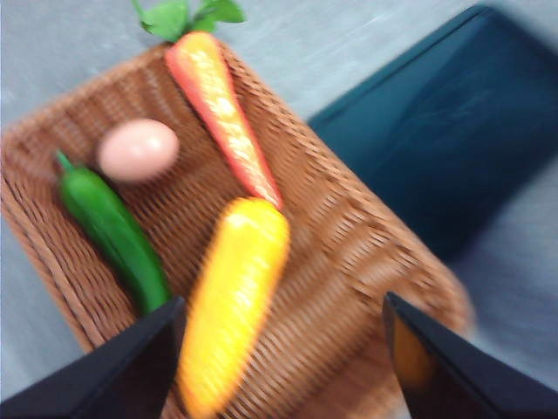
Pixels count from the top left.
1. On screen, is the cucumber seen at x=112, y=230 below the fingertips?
No
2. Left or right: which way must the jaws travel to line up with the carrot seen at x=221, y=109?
Left
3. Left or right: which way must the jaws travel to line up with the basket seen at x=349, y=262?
Right
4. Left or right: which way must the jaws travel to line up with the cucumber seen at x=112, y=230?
Left
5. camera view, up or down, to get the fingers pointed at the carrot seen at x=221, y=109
Up
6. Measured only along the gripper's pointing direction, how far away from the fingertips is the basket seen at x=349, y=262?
15.6 cm
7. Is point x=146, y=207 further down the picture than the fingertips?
No
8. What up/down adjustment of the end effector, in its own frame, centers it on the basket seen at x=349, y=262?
6.8 cm down
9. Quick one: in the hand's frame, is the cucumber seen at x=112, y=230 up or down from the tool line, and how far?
4.0 cm down
